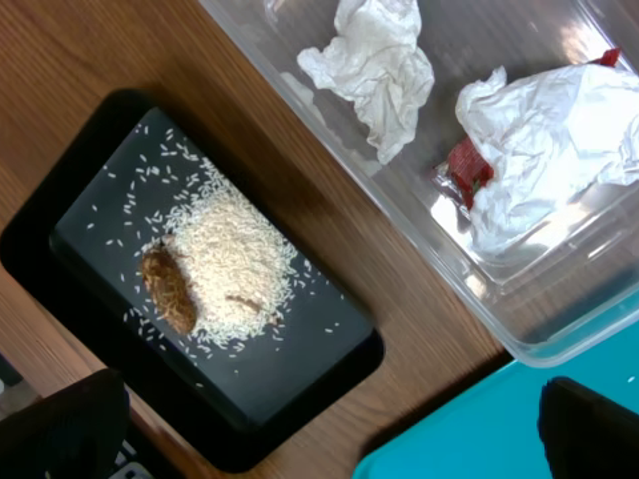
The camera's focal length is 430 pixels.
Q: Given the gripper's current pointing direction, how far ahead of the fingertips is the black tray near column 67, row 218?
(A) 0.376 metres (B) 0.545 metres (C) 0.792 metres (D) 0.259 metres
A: (D) 0.259 metres
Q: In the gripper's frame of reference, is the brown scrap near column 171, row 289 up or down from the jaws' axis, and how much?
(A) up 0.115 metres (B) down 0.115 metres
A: (B) down 0.115 metres
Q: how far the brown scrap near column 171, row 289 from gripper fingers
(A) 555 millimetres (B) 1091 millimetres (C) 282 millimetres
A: (C) 282 millimetres
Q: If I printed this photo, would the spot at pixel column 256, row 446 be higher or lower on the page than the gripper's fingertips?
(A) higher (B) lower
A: (B) lower
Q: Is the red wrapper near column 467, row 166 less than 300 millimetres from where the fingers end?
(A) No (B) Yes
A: (B) Yes
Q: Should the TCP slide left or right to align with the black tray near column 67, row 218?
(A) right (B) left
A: (B) left
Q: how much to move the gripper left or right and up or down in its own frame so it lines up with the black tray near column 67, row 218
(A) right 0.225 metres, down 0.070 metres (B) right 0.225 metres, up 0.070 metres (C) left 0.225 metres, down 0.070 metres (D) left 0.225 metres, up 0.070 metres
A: (C) left 0.225 metres, down 0.070 metres
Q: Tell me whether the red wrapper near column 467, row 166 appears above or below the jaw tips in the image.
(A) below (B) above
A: (B) above
